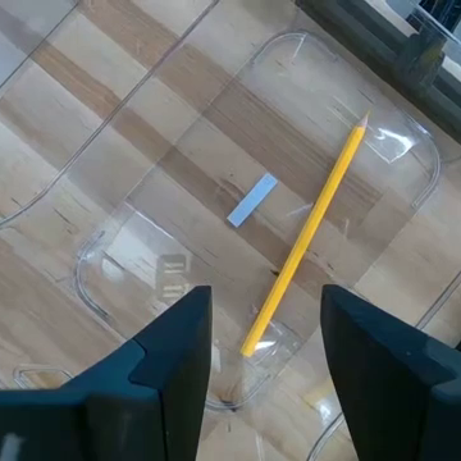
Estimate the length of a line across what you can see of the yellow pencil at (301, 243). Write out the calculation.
Actual size ~ 17.8 cm
Edges: (244, 355), (368, 114)
Apparent size = sqrt((368 - 244)**2 + (355 - 114)**2) = 271 px
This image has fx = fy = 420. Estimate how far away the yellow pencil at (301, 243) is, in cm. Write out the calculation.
Depth = focal length * actual size / apparent size = 420 * 17.8 / 271 = 27.6 cm
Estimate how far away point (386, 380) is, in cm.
7.1
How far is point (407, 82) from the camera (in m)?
0.27
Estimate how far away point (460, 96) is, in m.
0.26
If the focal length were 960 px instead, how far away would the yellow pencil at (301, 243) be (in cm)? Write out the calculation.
Depth = focal length * actual size / apparent size = 960 * 17.8 / 271 = 63.1 cm
